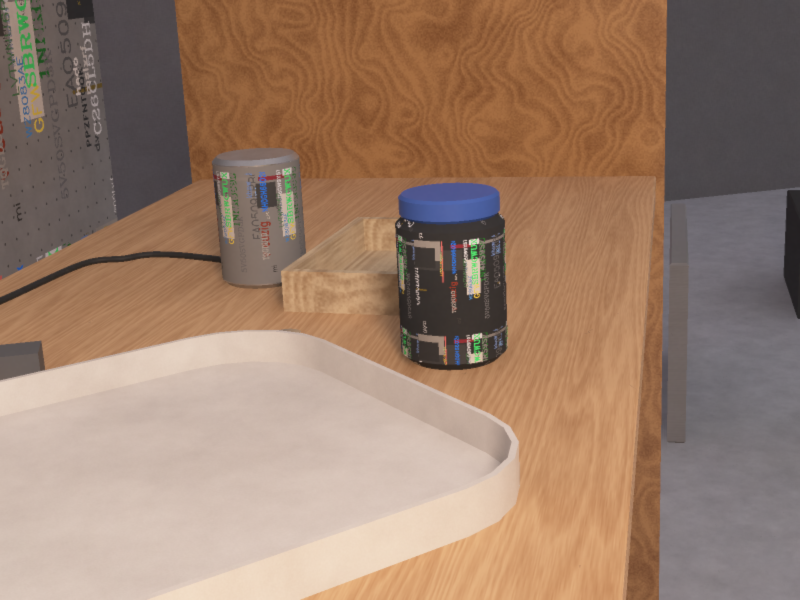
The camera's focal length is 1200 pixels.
Verify: the jar @ x=451, y=275 has smaller depth from the camera than the can @ x=258, y=215. Return a boolean.
Answer:
True
Verify: pixel x=211, y=414 has smaller depth from the camera than pixel x=164, y=282. Return a boolean.
Answer:
True
Verify: pixel x=289, y=340 has smaller depth from the camera than pixel x=8, y=62. Return a boolean.
Answer:
True
